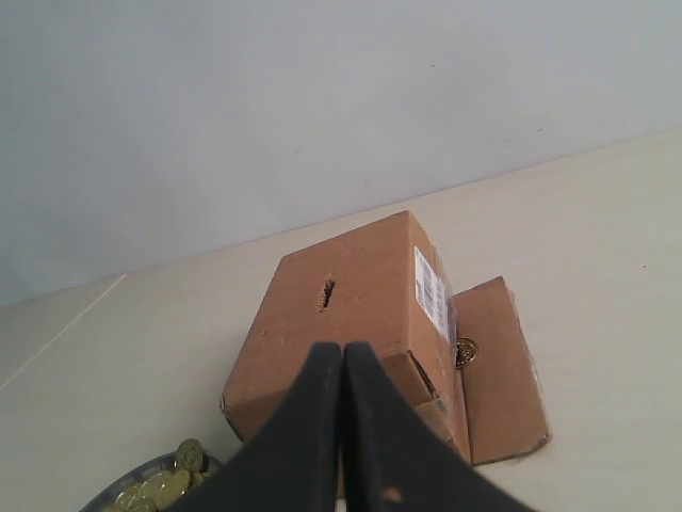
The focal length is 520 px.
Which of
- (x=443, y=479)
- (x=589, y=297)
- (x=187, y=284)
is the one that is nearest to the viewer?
(x=443, y=479)

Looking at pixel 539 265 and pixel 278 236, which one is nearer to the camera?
pixel 539 265

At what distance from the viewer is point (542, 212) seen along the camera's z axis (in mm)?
548

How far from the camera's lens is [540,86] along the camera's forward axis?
0.581 m

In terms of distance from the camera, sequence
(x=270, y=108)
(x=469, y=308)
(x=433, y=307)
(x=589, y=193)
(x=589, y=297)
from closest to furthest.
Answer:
(x=433, y=307)
(x=589, y=297)
(x=469, y=308)
(x=589, y=193)
(x=270, y=108)

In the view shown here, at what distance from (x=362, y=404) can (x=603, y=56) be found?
22.37 inches

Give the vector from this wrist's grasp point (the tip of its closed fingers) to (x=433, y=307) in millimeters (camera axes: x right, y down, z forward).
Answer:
(67, 19, 251)

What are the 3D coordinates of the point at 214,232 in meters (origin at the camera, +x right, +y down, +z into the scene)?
(-0.208, -0.006, 0.876)

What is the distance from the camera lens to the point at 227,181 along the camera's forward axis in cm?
80.1

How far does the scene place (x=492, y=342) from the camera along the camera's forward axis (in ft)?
1.361

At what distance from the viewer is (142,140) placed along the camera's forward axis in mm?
800

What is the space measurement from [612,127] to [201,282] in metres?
0.594

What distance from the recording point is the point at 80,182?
89.4cm

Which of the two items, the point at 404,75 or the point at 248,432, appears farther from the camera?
the point at 404,75

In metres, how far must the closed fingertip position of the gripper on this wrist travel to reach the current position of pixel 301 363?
0.217

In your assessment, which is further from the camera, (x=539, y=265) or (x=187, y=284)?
(x=187, y=284)

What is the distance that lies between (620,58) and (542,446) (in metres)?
0.409

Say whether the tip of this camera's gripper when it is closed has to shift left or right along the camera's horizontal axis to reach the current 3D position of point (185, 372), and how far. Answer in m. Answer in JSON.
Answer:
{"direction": "left", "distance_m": 0.175}

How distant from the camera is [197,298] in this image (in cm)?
77.1

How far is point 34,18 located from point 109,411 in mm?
534

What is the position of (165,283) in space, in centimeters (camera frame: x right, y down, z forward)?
(-29.1, 7.9, 88.2)

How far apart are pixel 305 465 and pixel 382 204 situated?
680 mm

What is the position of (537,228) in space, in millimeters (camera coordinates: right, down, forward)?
(198, -7, 528)

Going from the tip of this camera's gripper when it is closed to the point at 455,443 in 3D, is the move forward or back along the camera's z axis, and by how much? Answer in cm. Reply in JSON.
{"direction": "forward", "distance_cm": 20.2}

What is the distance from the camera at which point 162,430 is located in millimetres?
530

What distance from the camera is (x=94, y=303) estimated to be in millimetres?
955

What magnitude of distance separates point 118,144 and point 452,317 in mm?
631
